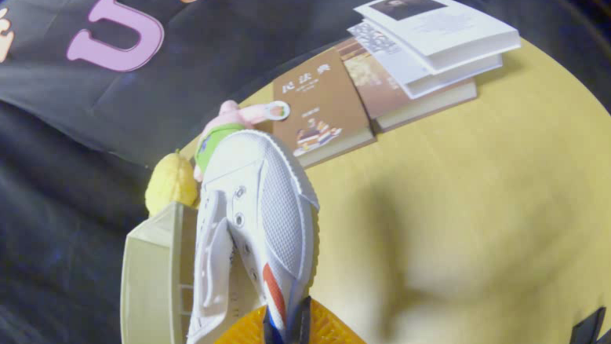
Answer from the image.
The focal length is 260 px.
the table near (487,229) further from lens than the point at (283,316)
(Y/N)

Y

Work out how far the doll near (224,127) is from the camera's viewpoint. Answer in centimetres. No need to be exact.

46 centimetres

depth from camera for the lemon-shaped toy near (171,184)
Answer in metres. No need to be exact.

0.55 metres

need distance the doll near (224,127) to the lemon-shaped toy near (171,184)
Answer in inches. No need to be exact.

9 inches

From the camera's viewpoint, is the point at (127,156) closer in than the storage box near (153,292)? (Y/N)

N

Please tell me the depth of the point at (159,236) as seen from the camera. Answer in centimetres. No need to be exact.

39 centimetres

